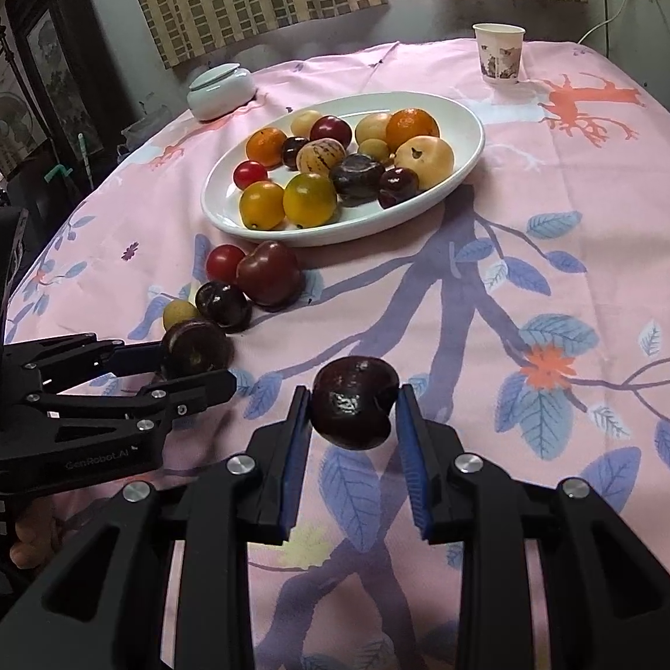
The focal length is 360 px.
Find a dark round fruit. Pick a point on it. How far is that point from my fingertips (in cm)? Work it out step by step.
Where the fingertips would meet: at (358, 404), depth ≈ 12.9 cm
Dark round fruit: at (355, 392), depth ≈ 11.3 cm
Forward = object depth - fingertip depth = 11.3 - 12.9 = -1.6 cm
Right of the fingertips ≈ -0.1 cm
Down from the fingertips ≈ -0.9 cm
Straight-line distance = √(forward² + right² + down²) = √((-1.6)² + (-0.1)² + (-0.9)²) = 1.8 cm
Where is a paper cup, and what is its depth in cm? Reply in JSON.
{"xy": [498, 40], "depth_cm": 34.5}
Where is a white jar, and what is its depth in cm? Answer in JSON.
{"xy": [225, 88], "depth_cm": 54.1}
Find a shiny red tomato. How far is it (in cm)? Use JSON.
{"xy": [250, 172], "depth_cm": 30.4}
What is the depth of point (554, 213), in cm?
21.6
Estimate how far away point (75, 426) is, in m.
0.10
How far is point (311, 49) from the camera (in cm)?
105.0
